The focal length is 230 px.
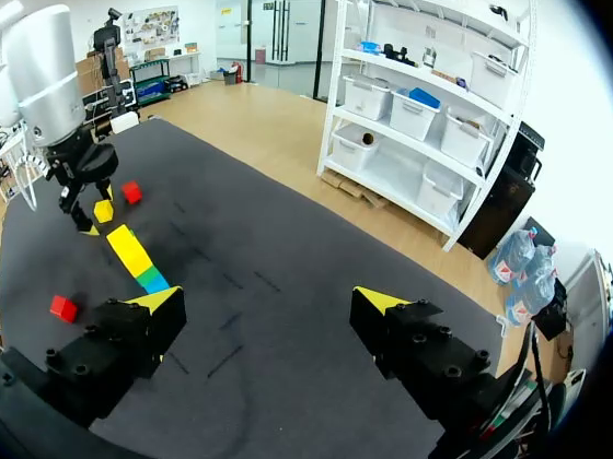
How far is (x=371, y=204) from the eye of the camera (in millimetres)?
1531

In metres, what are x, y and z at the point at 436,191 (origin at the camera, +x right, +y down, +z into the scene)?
(0.786, -0.206, 1.224)

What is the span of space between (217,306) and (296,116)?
256.6 cm

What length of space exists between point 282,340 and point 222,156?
16.87 inches

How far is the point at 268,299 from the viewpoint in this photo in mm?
290

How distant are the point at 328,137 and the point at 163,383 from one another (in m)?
1.552

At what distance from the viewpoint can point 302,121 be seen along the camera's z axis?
2326 mm

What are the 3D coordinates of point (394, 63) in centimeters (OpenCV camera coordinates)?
(52.0, -88.0, 96.1)

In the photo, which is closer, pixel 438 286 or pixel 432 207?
pixel 438 286

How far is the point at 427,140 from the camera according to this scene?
3.730 feet

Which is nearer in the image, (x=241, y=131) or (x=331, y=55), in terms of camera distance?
(x=241, y=131)

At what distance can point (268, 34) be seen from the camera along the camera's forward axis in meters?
2.483

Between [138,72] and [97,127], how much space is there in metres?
1.400

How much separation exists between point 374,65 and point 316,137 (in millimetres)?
951

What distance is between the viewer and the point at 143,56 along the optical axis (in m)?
1.959

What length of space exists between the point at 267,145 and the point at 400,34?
144.4 cm

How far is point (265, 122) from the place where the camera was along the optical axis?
2.217 m

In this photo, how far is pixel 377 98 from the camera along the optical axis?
1.122 m

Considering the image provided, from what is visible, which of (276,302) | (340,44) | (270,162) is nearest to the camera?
(276,302)

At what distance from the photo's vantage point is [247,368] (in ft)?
0.739

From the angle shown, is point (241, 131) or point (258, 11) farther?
point (258, 11)

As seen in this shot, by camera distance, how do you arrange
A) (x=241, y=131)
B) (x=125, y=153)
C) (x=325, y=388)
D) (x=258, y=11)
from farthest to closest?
(x=258, y=11)
(x=241, y=131)
(x=125, y=153)
(x=325, y=388)

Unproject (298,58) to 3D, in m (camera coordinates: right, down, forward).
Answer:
(-0.039, -2.402, 2.620)
